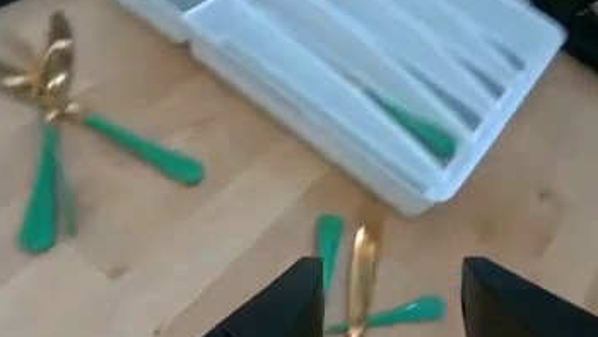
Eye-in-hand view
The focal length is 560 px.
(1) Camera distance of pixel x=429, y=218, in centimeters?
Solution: 46.2 cm from the camera.
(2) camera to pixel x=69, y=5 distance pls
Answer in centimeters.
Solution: It's about 51.6 cm away.
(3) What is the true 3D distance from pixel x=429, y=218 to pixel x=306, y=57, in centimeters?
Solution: Best guess: 17.4 cm.
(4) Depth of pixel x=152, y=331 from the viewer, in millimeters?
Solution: Roughly 364 mm from the viewpoint.
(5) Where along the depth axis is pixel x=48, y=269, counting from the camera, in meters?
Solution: Estimated at 0.375 m.
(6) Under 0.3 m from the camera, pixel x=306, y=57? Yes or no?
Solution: No.
